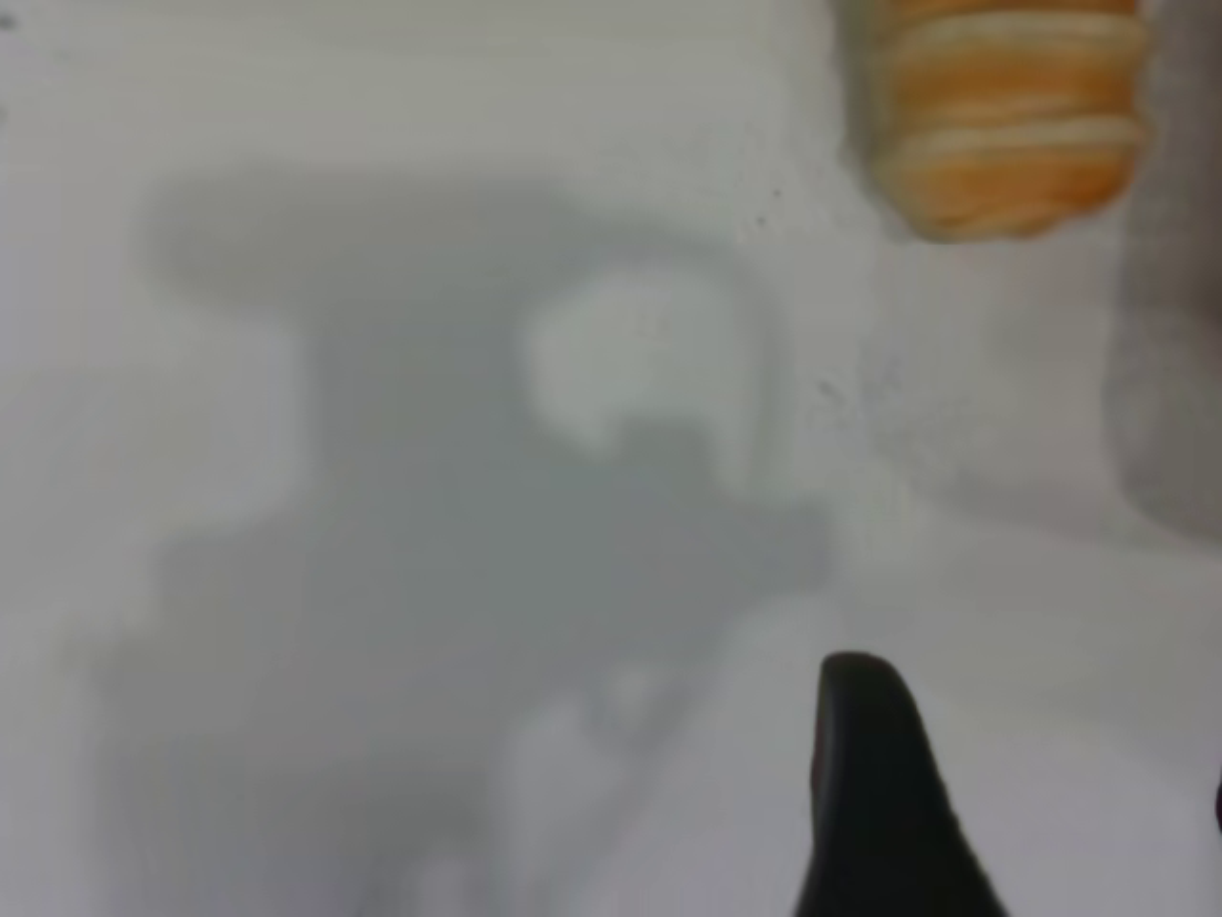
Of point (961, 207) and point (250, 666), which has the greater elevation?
point (961, 207)
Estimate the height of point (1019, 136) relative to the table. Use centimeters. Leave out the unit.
3.6
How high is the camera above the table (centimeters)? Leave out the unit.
27.3
